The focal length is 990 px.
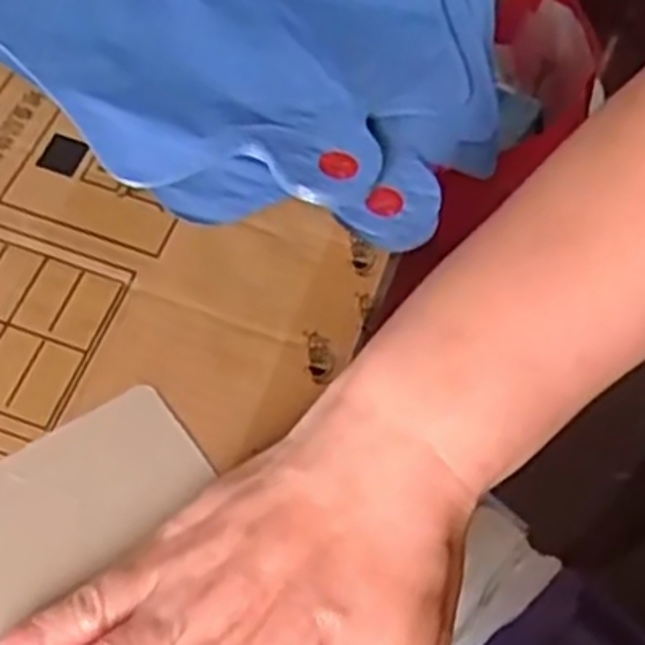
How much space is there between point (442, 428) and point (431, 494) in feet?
0.06

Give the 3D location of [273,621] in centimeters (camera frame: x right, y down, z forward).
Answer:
(-1.3, 8.0, 25.9)

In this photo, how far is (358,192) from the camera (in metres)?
0.39

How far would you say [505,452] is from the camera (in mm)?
282

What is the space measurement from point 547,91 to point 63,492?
1.956ft

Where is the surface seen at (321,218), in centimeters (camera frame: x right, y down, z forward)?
(-0.1, -4.0, 38.7)

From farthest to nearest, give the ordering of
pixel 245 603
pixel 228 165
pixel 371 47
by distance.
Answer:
pixel 371 47, pixel 228 165, pixel 245 603

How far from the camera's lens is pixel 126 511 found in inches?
12.15

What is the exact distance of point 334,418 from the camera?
11.35 inches

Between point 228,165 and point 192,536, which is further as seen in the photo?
point 228,165

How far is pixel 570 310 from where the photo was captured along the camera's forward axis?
0.923ft

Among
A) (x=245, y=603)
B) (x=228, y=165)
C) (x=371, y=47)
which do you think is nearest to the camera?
(x=245, y=603)

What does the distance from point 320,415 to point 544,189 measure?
94 millimetres

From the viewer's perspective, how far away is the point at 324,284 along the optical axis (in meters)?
0.37

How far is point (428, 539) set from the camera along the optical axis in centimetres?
27.3

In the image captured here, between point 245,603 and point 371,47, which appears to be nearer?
point 245,603

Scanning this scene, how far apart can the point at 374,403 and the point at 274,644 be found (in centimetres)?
7.2

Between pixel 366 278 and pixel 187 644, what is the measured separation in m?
0.16

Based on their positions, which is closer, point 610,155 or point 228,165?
point 610,155

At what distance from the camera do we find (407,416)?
27.7cm

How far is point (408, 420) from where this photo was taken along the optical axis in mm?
277

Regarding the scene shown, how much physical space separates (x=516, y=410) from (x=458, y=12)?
0.25 m

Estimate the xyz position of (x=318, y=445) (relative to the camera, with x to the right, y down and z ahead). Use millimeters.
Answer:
(-1, 36, 286)
